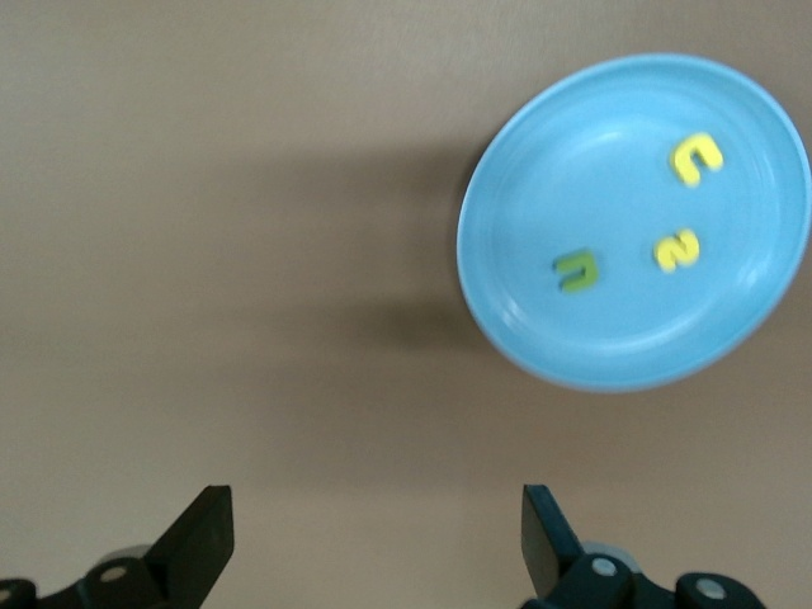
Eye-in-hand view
Question: Distance from the end of the fingers to the blue plate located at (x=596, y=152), please. Reply in plain English.
Answer: The gap between the jaw tips and the blue plate is about 22.8 centimetres.

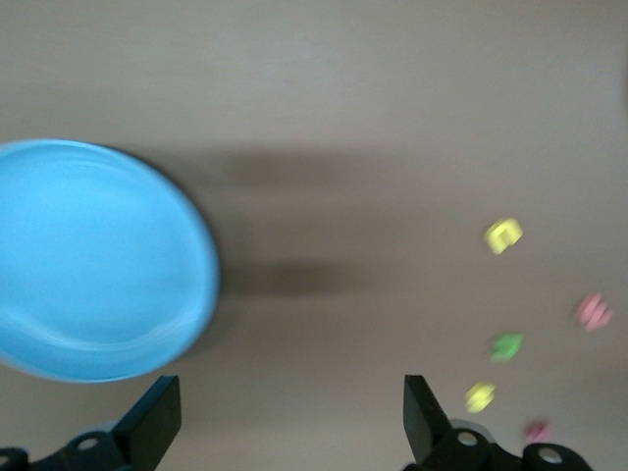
Question: Distance from the end of the fingers to the blue plate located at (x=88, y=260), please. Reply in plain English.
Answer: The gap between the jaw tips and the blue plate is about 23.1 centimetres.

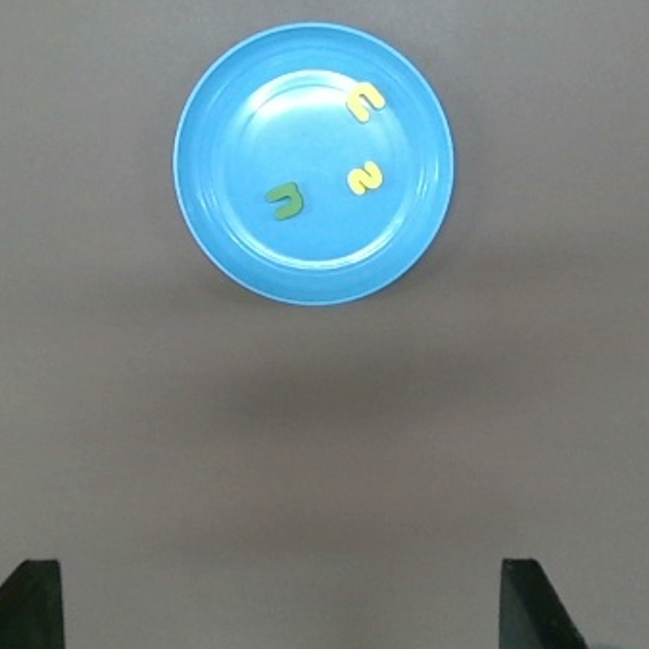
Question: Distance from the end of the fingers to the blue plate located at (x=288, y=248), please. Reply in plain English.
Answer: The gap between the jaw tips and the blue plate is about 40.0 centimetres.

